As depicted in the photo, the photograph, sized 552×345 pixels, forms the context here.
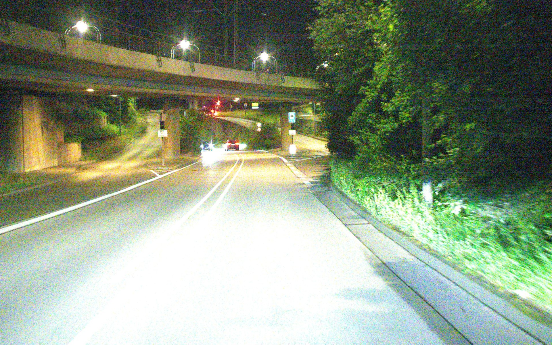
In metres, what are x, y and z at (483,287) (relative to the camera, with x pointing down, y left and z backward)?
(1.24, -2.20, -10.34)

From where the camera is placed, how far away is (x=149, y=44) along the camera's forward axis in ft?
192

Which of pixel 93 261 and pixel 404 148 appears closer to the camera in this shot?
pixel 93 261

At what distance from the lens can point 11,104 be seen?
2115 inches

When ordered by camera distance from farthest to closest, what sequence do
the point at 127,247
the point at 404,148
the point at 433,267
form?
the point at 404,148, the point at 127,247, the point at 433,267

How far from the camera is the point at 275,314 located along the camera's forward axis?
30.6 feet

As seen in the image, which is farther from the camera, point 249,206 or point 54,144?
point 54,144

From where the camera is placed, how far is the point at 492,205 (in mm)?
12210

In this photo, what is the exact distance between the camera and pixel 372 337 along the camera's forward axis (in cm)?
821

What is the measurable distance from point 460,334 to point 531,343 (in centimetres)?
64

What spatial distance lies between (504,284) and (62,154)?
60281 millimetres

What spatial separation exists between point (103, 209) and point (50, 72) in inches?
983

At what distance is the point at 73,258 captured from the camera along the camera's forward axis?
556 inches

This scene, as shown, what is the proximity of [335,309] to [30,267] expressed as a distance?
4970 mm

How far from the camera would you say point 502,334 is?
830cm

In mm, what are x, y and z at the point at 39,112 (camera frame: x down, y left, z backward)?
(-3307, 13837, -58170)

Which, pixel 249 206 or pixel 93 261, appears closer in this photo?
pixel 93 261

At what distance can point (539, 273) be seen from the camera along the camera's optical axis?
347 inches

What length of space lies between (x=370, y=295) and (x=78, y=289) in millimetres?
3214

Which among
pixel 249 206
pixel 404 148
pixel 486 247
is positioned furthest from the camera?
pixel 249 206

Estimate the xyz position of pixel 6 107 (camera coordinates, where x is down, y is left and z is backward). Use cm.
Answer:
(-339, 1496, -5503)

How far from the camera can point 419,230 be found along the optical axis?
15.8 metres

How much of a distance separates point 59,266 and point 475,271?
5442 mm
